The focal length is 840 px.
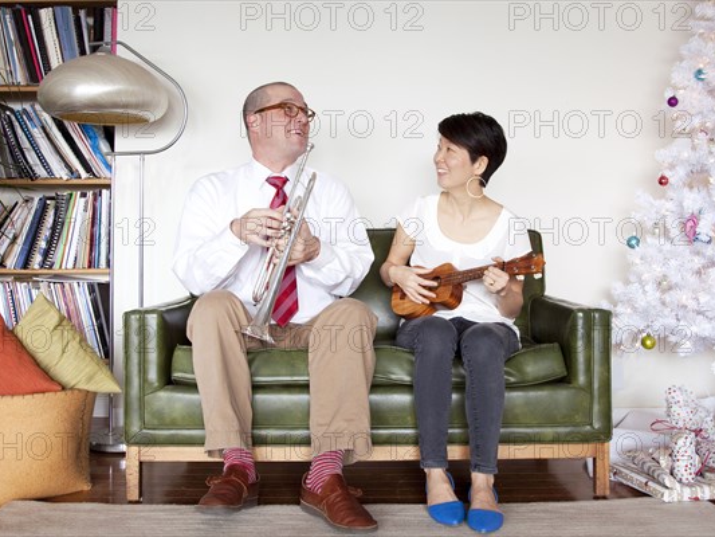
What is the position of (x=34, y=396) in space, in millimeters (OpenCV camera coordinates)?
(-945, 374, 2462)

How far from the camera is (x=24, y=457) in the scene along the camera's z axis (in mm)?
2399

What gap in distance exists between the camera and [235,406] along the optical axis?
93.3 inches

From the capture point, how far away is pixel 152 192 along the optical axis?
3.51 m

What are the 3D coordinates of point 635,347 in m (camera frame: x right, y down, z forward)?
(1.12, 0.32, 3.34)

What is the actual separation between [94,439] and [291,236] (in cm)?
135

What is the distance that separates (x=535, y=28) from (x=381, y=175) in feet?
2.96

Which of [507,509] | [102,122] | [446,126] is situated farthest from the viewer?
[102,122]

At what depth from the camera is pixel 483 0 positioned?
3.53m

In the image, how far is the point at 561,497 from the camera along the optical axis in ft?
8.18

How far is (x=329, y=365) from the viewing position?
7.70ft

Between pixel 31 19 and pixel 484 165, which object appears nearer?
pixel 484 165

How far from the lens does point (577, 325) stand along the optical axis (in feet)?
8.17

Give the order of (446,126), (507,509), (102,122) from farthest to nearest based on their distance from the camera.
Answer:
(102,122)
(446,126)
(507,509)

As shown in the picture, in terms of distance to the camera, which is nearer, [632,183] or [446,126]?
[446,126]

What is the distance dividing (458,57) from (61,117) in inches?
63.5

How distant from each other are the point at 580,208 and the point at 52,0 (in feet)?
7.95

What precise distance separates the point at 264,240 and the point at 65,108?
3.28 ft

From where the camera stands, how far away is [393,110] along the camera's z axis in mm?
3525

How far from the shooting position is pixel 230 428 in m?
2.31

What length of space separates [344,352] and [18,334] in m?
1.08

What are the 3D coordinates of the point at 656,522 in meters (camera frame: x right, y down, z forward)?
(0.79, 0.67, 2.20)
